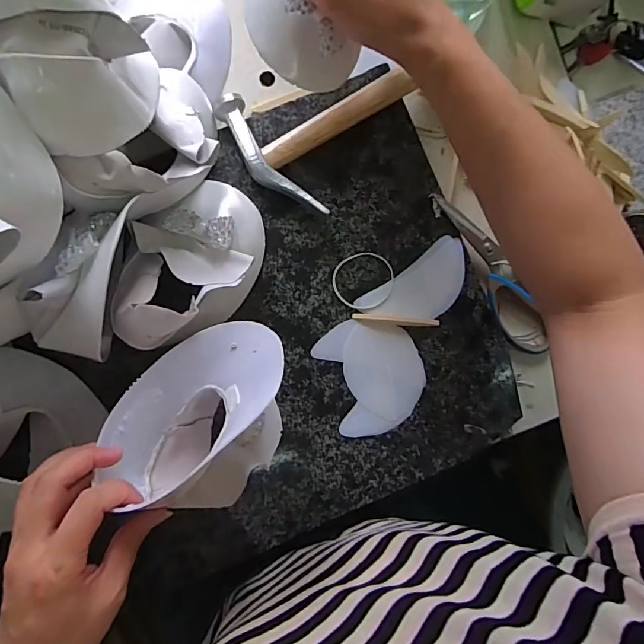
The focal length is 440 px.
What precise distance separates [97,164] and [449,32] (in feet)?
0.80

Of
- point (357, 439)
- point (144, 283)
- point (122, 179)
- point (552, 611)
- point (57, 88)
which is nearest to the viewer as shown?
point (552, 611)

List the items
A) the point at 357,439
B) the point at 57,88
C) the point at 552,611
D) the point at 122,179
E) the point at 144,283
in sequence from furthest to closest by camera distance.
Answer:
the point at 357,439
the point at 144,283
the point at 122,179
the point at 57,88
the point at 552,611

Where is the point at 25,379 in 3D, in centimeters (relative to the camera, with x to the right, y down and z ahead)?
(-25.8, 5.0, 38.0)

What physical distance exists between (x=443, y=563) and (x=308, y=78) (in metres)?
0.38

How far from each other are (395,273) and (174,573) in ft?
1.12

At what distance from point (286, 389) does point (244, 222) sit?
16.2 cm

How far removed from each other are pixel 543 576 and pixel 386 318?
0.775ft

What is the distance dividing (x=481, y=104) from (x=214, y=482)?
309 mm

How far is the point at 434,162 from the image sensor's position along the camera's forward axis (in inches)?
16.76

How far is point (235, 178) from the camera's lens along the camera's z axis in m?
0.41

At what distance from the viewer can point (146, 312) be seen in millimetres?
317

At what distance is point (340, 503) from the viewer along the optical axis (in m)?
0.41

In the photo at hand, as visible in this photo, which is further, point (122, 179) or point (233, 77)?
point (233, 77)

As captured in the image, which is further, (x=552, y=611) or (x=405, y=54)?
(x=405, y=54)

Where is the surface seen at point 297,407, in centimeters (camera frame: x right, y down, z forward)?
(-2.3, 8.1, 41.5)

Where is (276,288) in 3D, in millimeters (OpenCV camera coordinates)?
(-43, -32, 416)

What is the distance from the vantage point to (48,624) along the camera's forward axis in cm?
25.0

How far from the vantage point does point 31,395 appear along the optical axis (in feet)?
1.25

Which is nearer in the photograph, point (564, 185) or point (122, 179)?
point (564, 185)

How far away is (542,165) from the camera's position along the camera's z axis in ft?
0.88

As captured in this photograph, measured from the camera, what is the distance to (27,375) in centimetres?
38.2

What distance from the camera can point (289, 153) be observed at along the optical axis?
0.40 meters
